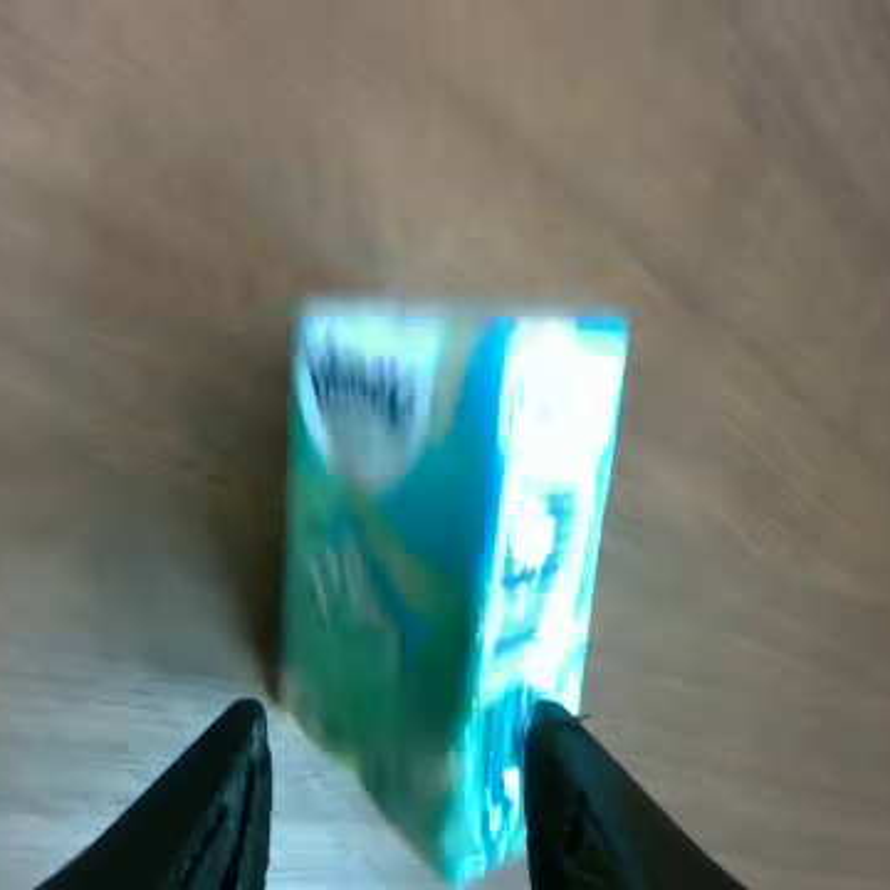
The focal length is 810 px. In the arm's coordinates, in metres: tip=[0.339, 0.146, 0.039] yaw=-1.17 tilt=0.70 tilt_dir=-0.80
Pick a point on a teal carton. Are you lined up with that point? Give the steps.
Teal carton: at (456, 569)
Where the gripper would land if it went straight down: (396, 736)
Error right in the picture ≈ 0.006 m
Error up in the picture ≈ 0.021 m
Picture right, in the arm's axes = (cos(yaw), sin(yaw)) = (cos(-1.17), sin(-1.17)) = (0.390, -0.921)
Picture up, in the arm's axes = (-sin(yaw), cos(yaw)) = (0.921, 0.390)
Move = error right × picture right + error up × picture up = 0.006 × (0.390, -0.921) + 0.021 × (0.921, 0.390) = (0.022, 0.003) m
Goal = tip + move = (0.339, 0.146) + (0.022, 0.003) = (0.361, 0.149) m
Length of the move = √(0.022² + 0.003²) = 0.022 m
Lined up (within 0.02 m)? 0.022 ≥ 0.02, so no
